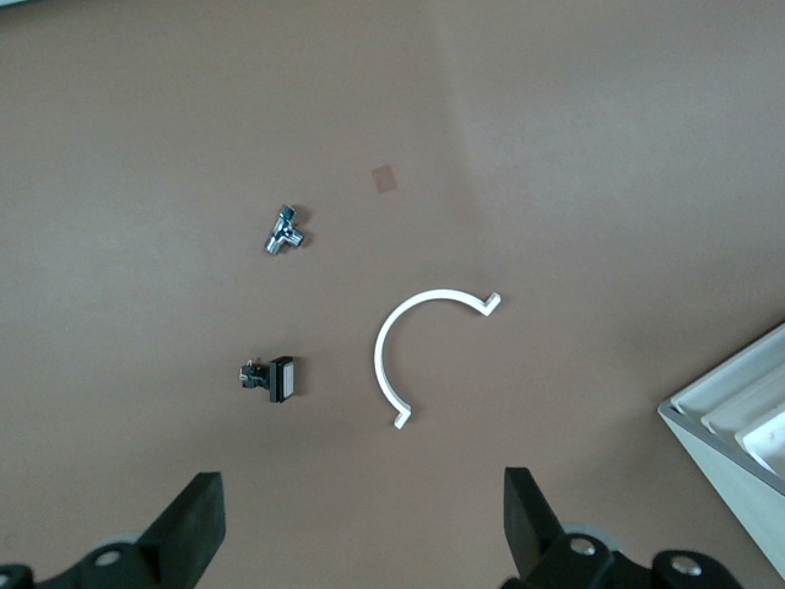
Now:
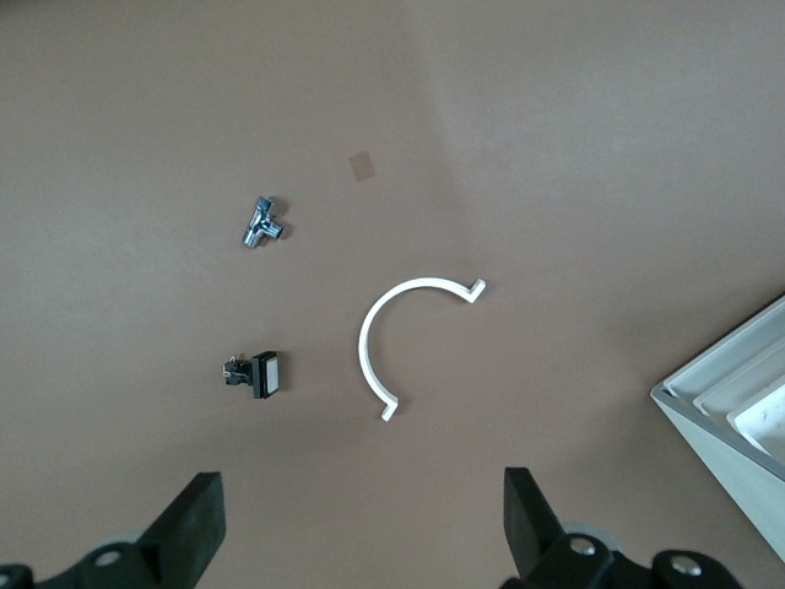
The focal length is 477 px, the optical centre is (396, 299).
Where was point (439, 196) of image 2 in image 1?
[458, 211]
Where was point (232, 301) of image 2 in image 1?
[251, 305]
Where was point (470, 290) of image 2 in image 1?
[485, 303]
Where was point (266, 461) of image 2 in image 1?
[279, 464]
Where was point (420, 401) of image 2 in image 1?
[432, 410]
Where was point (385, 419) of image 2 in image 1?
[398, 426]
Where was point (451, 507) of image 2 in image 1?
[459, 515]
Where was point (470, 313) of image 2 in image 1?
[484, 325]
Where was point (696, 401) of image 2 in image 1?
[703, 419]
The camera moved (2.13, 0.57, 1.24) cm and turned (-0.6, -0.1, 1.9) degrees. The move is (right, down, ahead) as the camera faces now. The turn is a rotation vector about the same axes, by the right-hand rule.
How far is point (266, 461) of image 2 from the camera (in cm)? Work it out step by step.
Match in image 1: (279, 464)
Lens distortion: small
Corrected for the turn = (279, 464) rotated by (0.6, 0.1, -1.9) degrees = (286, 462)
Shift in x = 286 − 266 = 20 px
Pixels from centre = 286 − 396 = -110 px
Depth = (focal length × move right − pixels from centre × move ahead) ÷ shift = (477 × 2.13 − (-110) × 1.24) ÷ 20 = (1016.01 − (-136.4)) ÷ 20 = 1152.41 ÷ 20 = 57.6 cm
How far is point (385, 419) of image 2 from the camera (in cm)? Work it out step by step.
Match in image 1: (398, 426)
Lens distortion: small
Corrected for the turn = (398, 426) rotated by (0.6, 0.1, -1.9) degrees = (403, 421)
Shift in x = 403 − 385 = 18 px
Pixels from centre = 403 − 396 = 7 px
Depth = (focal length × move right − pixels from centre × move ahead) ÷ shift = (477 × 2.13 − 7 × 1.24) ÷ 18 = (1016.01 − 8.68) ÷ 18 = 1007.33 ÷ 18 = 56.0 cm
